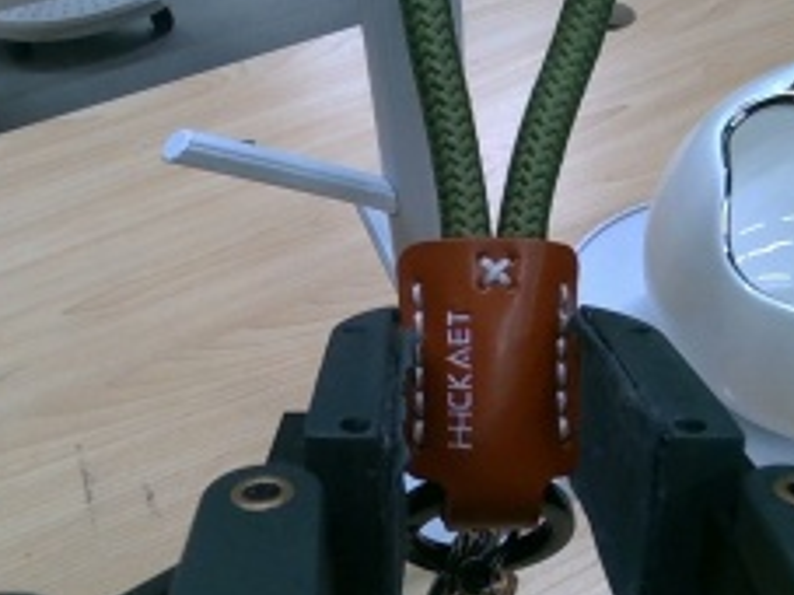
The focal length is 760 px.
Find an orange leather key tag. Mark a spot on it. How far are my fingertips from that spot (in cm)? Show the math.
Where the fingertips would meet: at (478, 379), depth ≈ 11.4 cm
Orange leather key tag: at (487, 288), depth ≈ 9.5 cm
Ahead = object depth - fingertip depth = 9.5 - 11.4 = -1.9 cm
Right of the fingertips ≈ 0.0 cm
Down from the fingertips ≈ -1.3 cm
Straight-line distance = √(ahead² + right² + down²) = √((-1.9)² + 0.0² + (-1.3)²) = 2.3 cm
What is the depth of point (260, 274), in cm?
35.5
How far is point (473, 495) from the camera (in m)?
0.096
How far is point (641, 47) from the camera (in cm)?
48.6
